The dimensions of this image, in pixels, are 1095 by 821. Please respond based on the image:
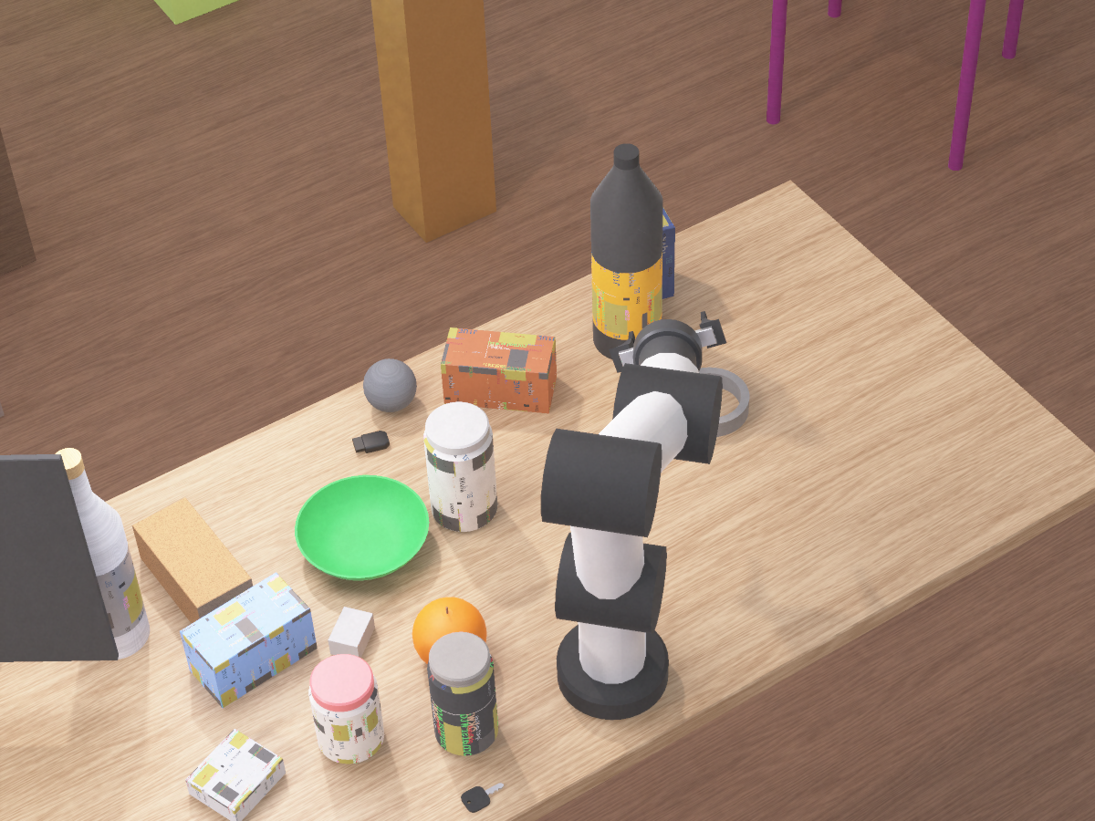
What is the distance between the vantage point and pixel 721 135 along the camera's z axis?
440.4 centimetres

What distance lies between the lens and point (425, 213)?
4.153 m

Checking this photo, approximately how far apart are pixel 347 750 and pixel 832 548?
623 mm

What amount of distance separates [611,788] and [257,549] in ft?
3.204

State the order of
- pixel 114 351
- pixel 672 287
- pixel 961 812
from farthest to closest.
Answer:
pixel 114 351 → pixel 961 812 → pixel 672 287

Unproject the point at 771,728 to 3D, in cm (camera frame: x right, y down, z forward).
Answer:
(35.0, 49.7, 342.5)

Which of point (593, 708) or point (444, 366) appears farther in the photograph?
point (444, 366)

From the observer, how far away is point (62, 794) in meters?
2.367

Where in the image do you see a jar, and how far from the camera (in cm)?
(346, 709), 230.7 cm

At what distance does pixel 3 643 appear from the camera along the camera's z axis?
2373mm

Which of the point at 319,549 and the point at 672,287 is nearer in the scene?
the point at 319,549

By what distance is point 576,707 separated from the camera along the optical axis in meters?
2.416

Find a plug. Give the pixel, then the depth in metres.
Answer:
(371, 441), 2.689 metres

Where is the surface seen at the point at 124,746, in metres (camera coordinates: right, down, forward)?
(-0.464, 0.369, 2.407)

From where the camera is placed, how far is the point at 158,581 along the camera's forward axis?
2.564 meters

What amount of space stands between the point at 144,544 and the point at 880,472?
34.58 inches

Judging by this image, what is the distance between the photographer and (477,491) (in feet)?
8.362

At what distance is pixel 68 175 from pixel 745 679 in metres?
2.392

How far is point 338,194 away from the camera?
4.315 metres
